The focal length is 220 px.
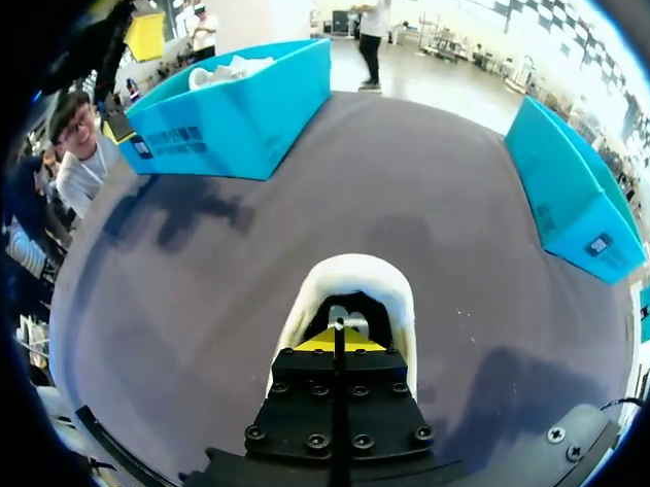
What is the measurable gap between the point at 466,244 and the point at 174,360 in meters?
0.345

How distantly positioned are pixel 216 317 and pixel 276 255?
0.289 ft

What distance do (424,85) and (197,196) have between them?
2.976 metres

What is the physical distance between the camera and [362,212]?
234 mm

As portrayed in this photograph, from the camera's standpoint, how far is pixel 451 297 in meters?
0.182

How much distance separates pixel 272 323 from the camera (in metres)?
0.182

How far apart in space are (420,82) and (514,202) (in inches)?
113.57

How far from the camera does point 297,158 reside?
0.939 ft

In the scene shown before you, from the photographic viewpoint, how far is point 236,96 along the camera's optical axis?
0.161 m

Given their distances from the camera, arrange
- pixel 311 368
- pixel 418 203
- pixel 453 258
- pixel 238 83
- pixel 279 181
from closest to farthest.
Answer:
pixel 311 368, pixel 238 83, pixel 453 258, pixel 418 203, pixel 279 181

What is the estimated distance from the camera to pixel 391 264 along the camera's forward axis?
0.204m

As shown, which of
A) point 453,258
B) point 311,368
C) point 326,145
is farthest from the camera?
point 326,145

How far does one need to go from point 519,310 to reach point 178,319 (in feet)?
1.246

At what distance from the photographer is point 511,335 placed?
153 millimetres

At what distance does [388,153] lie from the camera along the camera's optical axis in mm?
283

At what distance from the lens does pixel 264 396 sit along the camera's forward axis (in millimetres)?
149

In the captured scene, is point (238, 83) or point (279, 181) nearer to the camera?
point (238, 83)

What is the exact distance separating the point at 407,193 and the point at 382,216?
0.169 feet

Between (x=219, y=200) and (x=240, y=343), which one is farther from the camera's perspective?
(x=219, y=200)

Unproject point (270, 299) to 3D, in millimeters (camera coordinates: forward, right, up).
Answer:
(193, -51, -51)

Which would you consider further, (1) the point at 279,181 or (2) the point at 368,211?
(1) the point at 279,181

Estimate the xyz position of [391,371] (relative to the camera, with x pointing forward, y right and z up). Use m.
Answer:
(0.068, 0.024, -0.048)

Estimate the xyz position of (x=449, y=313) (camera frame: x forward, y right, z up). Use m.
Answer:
(0.175, 0.118, -0.067)
